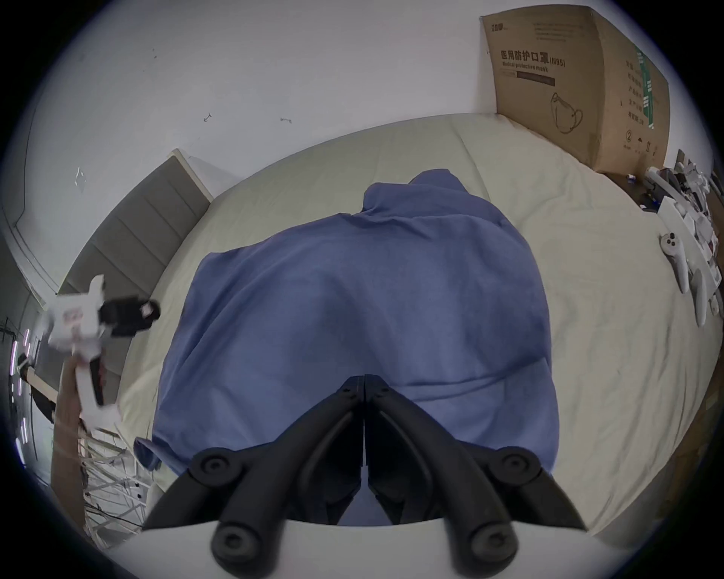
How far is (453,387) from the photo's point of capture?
164mm

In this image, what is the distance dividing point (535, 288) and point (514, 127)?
705 mm

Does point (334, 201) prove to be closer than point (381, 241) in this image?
No

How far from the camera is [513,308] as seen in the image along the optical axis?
0.570 feet

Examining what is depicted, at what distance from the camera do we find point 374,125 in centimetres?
72.5

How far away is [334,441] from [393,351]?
0.140 m

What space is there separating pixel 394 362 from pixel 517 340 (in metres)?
0.120

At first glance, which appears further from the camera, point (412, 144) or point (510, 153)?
point (412, 144)

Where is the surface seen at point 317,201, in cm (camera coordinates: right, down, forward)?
(-9.5, -18.9, 42.9)

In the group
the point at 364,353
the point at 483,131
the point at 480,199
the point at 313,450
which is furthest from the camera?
the point at 483,131

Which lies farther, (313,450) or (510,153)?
(510,153)

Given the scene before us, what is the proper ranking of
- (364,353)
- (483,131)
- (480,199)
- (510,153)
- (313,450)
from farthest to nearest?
(483,131) > (510,153) > (480,199) > (364,353) > (313,450)

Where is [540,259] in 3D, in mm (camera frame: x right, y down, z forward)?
(222, -38, 205)

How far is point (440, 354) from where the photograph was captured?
18.3 cm

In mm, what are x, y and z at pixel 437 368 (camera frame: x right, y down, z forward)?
(68, 71, 178)

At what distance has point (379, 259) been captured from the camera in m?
0.253

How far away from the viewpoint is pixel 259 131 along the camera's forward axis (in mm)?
713

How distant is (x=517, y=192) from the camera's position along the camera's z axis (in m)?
0.278

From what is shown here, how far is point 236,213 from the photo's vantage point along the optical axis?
1.897ft

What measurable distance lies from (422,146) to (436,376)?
54.4 cm

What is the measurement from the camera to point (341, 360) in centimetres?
20.8

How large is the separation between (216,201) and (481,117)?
1237 millimetres

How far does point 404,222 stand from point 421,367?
0.176 metres
